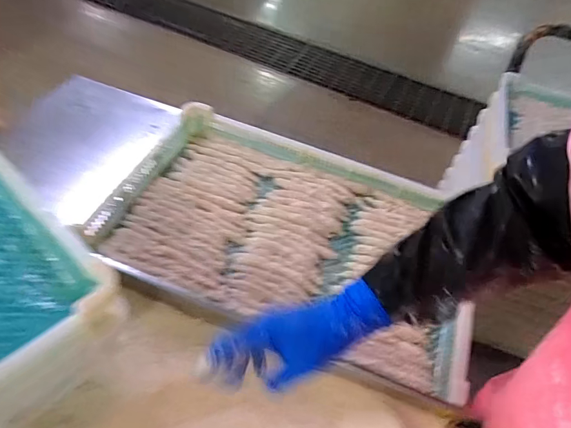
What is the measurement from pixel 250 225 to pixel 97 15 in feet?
7.913

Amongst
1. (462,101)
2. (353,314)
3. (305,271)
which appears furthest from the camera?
(462,101)

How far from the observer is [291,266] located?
653 millimetres

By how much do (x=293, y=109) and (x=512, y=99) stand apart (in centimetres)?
152.1

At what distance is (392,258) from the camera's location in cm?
42.0

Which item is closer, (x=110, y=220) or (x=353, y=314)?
(x=353, y=314)

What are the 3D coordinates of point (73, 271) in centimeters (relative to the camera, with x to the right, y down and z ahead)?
(-22.5, 6.1, 45.3)

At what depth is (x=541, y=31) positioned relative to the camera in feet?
3.786

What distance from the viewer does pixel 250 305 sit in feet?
1.999

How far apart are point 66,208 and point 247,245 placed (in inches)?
12.01

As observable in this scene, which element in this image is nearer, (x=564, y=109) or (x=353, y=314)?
(x=353, y=314)

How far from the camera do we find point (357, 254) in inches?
27.15

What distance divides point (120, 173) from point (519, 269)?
2.101 ft

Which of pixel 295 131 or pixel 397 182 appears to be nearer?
pixel 397 182

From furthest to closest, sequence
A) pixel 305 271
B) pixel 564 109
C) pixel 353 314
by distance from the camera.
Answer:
pixel 564 109 → pixel 305 271 → pixel 353 314

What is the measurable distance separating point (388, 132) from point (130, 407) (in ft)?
6.770

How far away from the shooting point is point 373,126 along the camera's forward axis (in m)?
2.332

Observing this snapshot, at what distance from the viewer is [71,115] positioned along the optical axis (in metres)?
0.866

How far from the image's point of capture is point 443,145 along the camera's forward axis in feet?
7.251

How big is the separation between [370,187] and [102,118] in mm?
552

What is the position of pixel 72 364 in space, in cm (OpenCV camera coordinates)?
(-21.6, 15.3, 43.3)

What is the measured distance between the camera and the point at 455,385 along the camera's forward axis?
0.538 m

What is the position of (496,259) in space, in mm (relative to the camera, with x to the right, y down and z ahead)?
(191, 41, 386)
